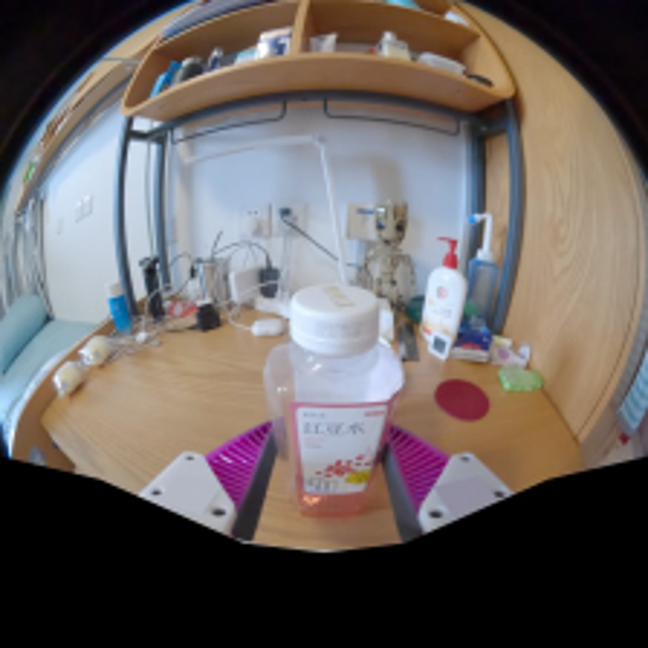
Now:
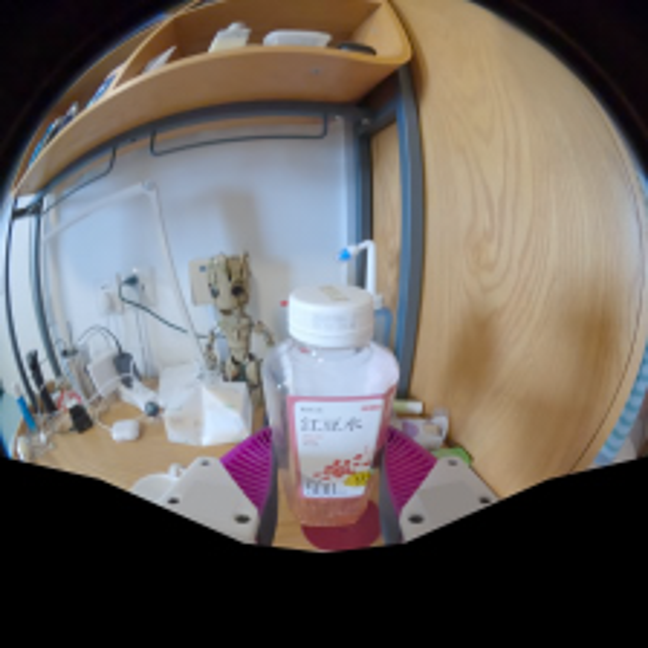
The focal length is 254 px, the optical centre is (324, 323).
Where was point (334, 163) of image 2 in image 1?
[457, 153]
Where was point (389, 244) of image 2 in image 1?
[497, 220]
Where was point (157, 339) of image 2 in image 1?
[299, 264]
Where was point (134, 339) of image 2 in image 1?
[279, 260]
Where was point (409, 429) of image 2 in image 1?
[502, 354]
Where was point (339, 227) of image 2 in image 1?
[460, 202]
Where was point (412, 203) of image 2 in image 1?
[517, 194]
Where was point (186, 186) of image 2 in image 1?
[343, 146]
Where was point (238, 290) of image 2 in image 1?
[399, 228]
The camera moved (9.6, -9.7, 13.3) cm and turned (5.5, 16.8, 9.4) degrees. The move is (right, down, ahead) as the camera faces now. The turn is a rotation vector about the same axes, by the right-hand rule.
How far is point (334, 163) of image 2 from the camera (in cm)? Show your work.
In image 1: (457, 153)
Lens distortion: too large to triangulate
Estimated depth ≈ 43.8 cm
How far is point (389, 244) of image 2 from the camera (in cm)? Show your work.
In image 1: (497, 220)
Lens distortion: too large to triangulate
Estimated depth ≈ 41.5 cm
